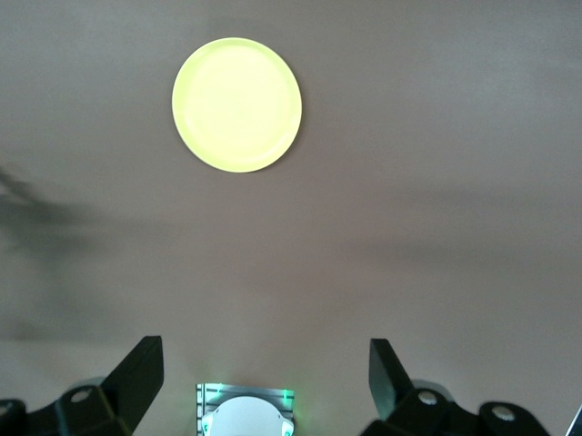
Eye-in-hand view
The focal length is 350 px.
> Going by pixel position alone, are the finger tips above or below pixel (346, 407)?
above
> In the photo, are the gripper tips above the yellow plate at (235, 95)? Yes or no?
no
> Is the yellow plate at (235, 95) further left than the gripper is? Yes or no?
yes
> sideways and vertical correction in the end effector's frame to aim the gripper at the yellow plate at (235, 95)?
left: 7.0 cm, up: 19.8 cm
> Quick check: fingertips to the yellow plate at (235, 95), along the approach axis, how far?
approximately 37.0 cm
